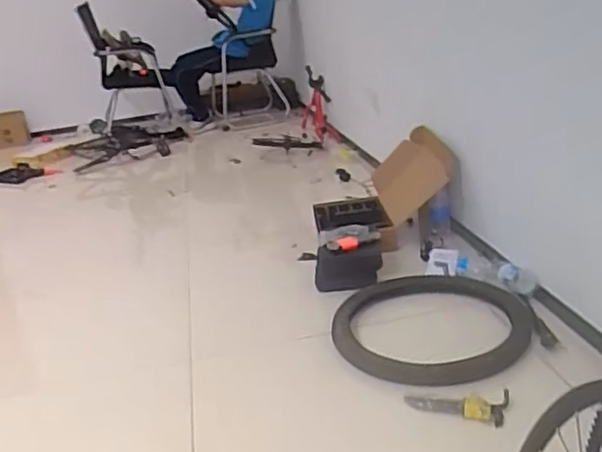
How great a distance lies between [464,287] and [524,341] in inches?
12.49

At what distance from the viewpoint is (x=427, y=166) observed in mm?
2199

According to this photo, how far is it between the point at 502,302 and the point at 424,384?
39.5 centimetres

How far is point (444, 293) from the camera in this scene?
1.730m

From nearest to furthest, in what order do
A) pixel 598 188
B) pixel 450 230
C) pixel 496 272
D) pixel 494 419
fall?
pixel 494 419, pixel 496 272, pixel 450 230, pixel 598 188

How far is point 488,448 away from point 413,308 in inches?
20.96

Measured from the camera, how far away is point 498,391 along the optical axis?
4.228ft

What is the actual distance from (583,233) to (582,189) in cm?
24.6

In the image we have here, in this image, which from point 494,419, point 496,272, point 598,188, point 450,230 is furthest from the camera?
point 598,188

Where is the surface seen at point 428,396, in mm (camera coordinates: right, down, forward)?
(270, 360, 1321)

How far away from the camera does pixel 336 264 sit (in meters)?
1.870

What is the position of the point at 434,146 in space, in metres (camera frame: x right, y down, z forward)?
(0.469, -0.277, 2.185)

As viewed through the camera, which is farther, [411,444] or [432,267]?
[432,267]

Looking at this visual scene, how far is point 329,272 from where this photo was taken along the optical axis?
1.868m

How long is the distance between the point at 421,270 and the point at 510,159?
2.789ft

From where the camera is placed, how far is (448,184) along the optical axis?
211.2 cm

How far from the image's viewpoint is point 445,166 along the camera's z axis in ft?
6.971

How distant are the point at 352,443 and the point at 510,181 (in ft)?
5.215

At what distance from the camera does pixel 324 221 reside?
2.321 m

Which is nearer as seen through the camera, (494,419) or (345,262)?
(494,419)

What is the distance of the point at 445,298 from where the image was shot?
1710mm

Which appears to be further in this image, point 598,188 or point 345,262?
point 598,188

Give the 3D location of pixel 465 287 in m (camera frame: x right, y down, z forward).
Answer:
(0.457, 0.172, 1.729)
